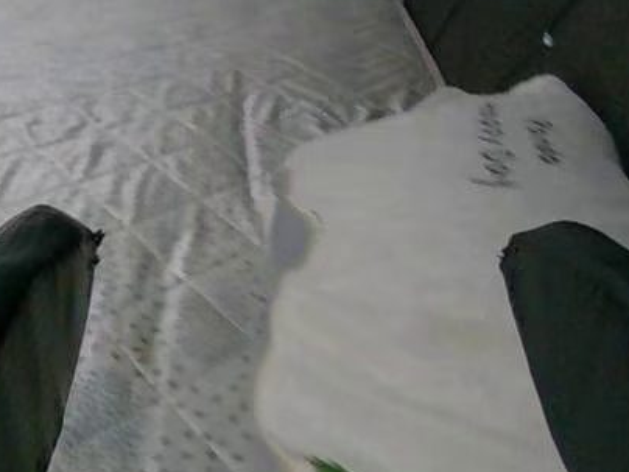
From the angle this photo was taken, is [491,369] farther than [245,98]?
No

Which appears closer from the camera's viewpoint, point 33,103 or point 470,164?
point 470,164

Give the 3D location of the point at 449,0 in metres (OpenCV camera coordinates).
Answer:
(0.208, -0.366, 1.004)

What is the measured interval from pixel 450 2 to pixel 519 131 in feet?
1.825

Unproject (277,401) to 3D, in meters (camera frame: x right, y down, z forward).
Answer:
(-0.022, 0.099, 0.386)

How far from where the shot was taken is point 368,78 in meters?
0.980

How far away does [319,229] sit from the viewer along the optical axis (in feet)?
1.556

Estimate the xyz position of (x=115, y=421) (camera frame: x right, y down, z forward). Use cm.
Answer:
(-14.3, 13.4, 45.3)

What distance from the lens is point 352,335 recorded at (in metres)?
0.376

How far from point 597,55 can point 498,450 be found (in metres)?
0.434

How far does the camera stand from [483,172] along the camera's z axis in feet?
1.518

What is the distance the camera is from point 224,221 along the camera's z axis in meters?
0.657

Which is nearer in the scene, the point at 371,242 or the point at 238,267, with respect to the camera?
the point at 371,242

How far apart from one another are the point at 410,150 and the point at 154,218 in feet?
0.902

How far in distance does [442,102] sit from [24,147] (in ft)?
1.530

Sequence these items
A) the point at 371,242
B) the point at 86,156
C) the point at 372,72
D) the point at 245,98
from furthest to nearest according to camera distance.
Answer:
1. the point at 372,72
2. the point at 245,98
3. the point at 86,156
4. the point at 371,242

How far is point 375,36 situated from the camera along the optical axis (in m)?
1.114

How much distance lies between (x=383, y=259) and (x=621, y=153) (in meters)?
0.264

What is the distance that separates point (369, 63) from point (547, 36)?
0.372 metres

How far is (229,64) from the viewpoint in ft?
3.134

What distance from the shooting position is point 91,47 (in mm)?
943

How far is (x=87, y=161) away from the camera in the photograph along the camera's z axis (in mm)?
704

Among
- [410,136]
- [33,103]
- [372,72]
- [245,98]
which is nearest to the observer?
[410,136]
